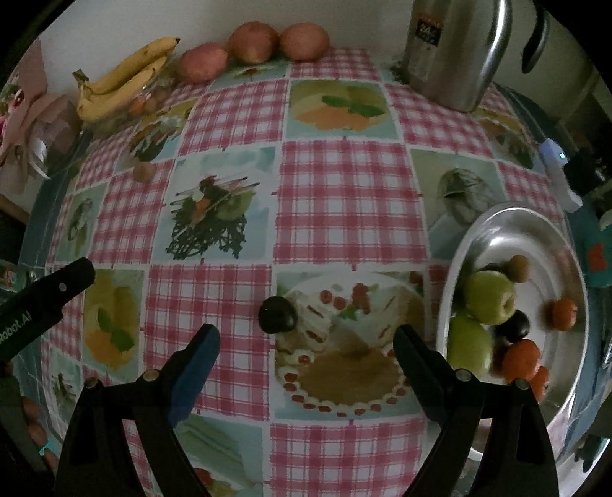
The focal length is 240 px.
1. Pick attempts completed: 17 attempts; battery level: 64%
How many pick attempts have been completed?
17 pick attempts have been completed.
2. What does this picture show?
It shows a robot gripper over a table with a checked cloth, assorted fruit and a metal jug.
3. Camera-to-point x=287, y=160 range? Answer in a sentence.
It's roughly 20.2 cm from the lens.
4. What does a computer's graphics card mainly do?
It processes and renders the images shown on the screen.
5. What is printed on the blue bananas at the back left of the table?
The bananas are yellow, not blue.
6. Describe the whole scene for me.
A table is covered with a red and white checked cloth printed with pictures of food. A shiny metal dish of mixed fruit sits on the right, a dark round fruit lies near the middle, and bananas, reddish round fruits and a metal jug stand toward the back. Black gripper fingers reach in from the bottom edge.
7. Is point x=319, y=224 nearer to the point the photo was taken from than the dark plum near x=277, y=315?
No.
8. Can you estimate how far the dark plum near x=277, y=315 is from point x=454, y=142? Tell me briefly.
roughly 25.2 cm
